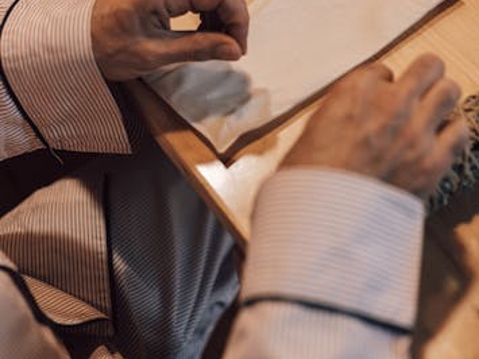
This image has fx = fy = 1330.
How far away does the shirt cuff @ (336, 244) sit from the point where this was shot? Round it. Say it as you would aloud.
eighty-four centimetres
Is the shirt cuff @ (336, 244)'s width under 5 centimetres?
nope
